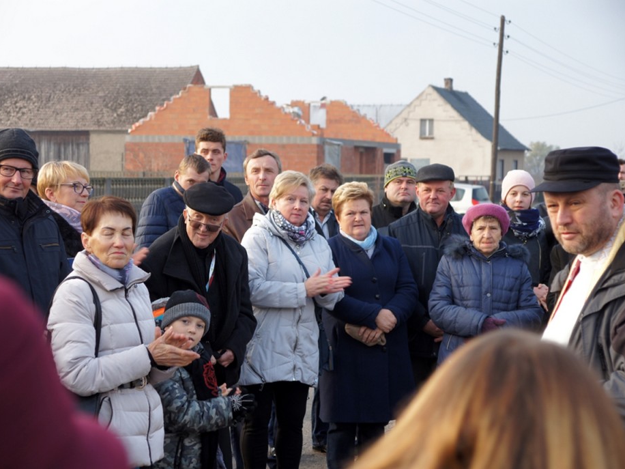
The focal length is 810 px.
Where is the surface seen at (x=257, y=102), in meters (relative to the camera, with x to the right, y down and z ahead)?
(-2.58, -6.19, 37.87)

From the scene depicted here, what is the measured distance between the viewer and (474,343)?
52.1 inches

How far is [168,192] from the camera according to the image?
6.26m

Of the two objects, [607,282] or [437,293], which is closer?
[607,282]

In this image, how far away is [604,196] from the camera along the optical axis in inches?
128

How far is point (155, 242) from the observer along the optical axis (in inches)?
196

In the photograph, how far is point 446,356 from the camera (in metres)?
5.56

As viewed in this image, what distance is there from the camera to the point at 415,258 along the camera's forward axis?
6.18 meters

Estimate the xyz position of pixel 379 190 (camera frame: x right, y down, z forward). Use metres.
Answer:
(2.78, -1.81, 33.40)

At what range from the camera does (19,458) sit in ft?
3.73

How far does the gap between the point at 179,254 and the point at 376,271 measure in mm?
1540

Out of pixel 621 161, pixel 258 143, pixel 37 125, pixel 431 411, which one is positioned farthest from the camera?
pixel 37 125

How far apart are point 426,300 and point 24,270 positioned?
2914 mm

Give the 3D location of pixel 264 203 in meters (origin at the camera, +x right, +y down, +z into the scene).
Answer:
(-0.38, -0.25, 6.40)

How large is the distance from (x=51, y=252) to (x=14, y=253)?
0.27 meters

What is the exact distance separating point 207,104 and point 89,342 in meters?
35.3

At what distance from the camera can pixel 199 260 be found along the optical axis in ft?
16.2

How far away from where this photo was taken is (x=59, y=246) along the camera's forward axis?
195 inches

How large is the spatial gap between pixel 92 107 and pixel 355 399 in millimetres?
45735

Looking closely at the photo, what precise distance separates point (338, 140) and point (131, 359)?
36.5 meters

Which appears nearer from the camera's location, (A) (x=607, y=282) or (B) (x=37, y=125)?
(A) (x=607, y=282)

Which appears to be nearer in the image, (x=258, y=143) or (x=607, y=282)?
(x=607, y=282)

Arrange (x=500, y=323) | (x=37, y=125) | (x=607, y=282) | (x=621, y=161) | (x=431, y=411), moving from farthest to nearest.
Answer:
(x=37, y=125)
(x=621, y=161)
(x=500, y=323)
(x=607, y=282)
(x=431, y=411)
